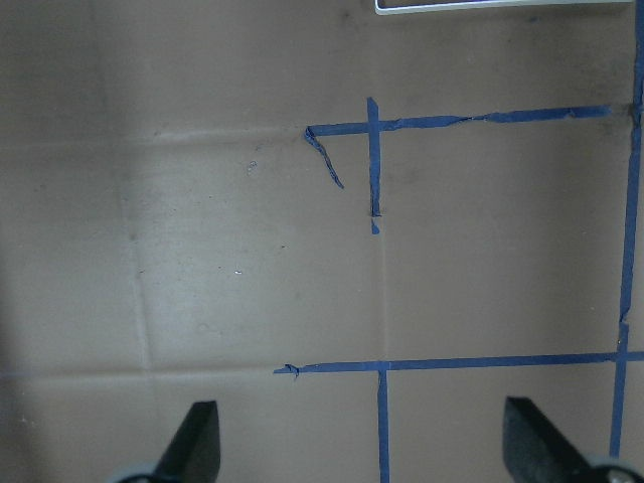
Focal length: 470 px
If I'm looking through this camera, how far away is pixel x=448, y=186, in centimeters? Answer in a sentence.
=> From where the picture was taken, pixel x=448, y=186 is about 44.4 centimeters away.
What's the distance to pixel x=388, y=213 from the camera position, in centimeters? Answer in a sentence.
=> The camera sees pixel x=388, y=213 at a depth of 45.2 centimeters.
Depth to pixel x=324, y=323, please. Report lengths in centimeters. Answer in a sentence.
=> Pixel x=324, y=323 appears at a camera distance of 47.7 centimeters.
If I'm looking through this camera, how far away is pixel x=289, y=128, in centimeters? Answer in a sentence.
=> The z-distance from the camera to pixel x=289, y=128 is 44.2 centimeters.
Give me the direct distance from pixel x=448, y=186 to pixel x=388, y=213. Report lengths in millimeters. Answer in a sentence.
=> The Euclidean distance from pixel x=448, y=186 to pixel x=388, y=213 measures 61 millimeters.
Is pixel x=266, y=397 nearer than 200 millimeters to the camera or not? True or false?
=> False
